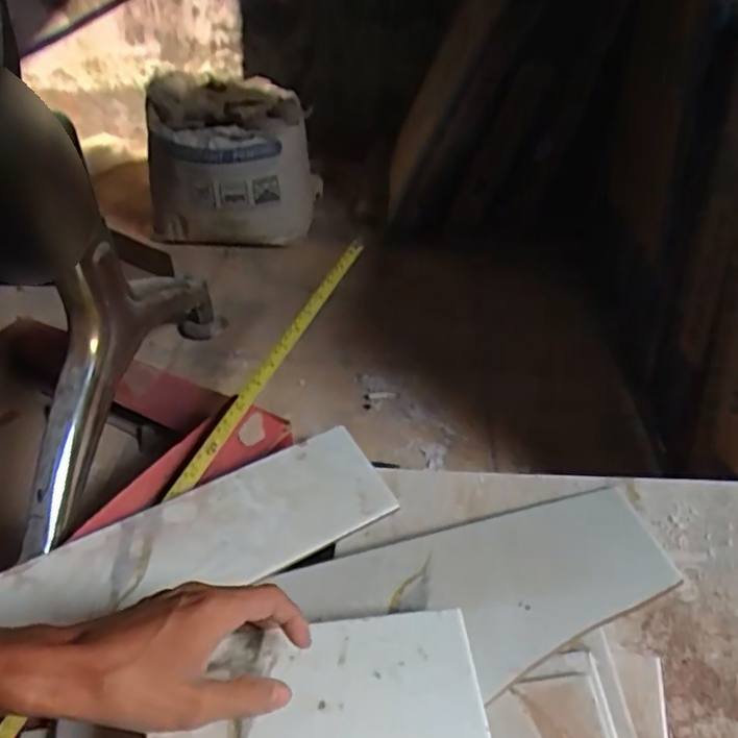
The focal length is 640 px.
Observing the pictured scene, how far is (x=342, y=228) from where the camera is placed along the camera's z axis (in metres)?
1.012

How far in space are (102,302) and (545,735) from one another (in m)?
0.473

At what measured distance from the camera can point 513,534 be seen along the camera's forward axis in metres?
0.489

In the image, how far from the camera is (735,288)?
0.522 metres

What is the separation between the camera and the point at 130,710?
0.300 metres

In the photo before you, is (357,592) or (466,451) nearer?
(357,592)

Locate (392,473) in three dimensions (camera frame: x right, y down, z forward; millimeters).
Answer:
(21, 92, 558)

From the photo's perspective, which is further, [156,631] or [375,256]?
[375,256]

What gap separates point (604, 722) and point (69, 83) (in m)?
1.378

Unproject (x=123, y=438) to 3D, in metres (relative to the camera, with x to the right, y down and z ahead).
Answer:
(-0.268, 0.076, 0.694)

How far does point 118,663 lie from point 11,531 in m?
0.371

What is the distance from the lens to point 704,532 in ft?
1.603

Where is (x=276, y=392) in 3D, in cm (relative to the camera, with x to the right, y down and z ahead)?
(-11.1, 2.8, 76.4)

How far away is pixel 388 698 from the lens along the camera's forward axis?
0.383 m

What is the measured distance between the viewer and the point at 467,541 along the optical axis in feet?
1.618

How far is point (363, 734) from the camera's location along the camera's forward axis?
368 mm

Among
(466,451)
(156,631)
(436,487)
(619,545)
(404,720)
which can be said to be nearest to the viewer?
(156,631)

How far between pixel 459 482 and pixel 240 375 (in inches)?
13.91

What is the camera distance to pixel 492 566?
47.0 centimetres

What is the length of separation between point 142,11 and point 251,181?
1.715 ft

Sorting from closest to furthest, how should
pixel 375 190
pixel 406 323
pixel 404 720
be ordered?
pixel 404 720 → pixel 406 323 → pixel 375 190

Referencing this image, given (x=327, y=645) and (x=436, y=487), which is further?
(x=436, y=487)

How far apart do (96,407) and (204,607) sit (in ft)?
0.910
